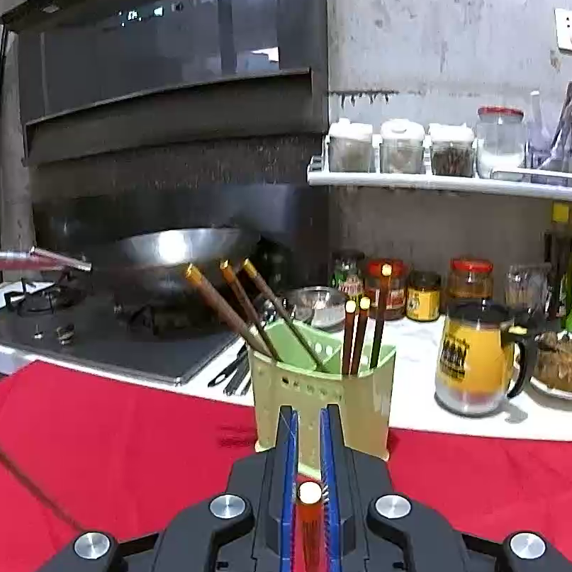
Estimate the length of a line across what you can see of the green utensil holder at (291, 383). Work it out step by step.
Real size ≈ 13.8 cm
Edges: (255, 397), (390, 407)
Size in pixels = √((390 - 255)² + (407 - 397)²) = 135 px
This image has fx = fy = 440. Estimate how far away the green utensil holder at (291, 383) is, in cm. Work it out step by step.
Distance = focal length · real size / size in pixels = 440 · 13.8 / 135 = 45.0 cm
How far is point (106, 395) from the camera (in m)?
0.582
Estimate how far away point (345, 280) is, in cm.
86.7
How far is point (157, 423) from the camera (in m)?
0.523
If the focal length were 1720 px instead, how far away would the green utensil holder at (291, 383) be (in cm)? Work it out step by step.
Distance = focal length · real size / size in pixels = 1720 · 13.8 / 135 = 175.8 cm
